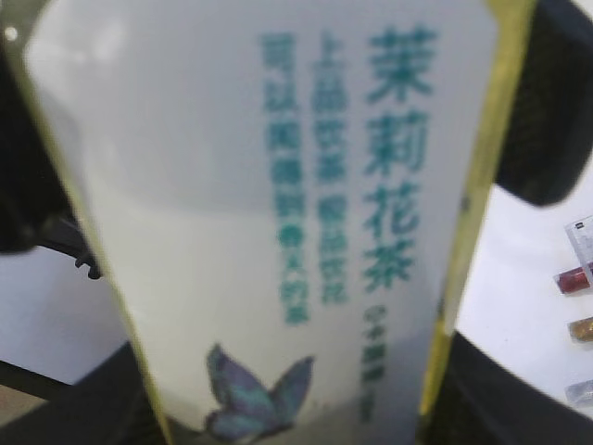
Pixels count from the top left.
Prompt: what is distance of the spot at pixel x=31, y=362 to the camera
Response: Its depth is about 238.2cm.

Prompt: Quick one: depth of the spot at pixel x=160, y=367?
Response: I'd estimate 6.4cm.

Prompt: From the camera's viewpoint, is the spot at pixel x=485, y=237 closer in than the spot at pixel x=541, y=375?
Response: no

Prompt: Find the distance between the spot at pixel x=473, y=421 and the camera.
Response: Depth: 6.6cm.

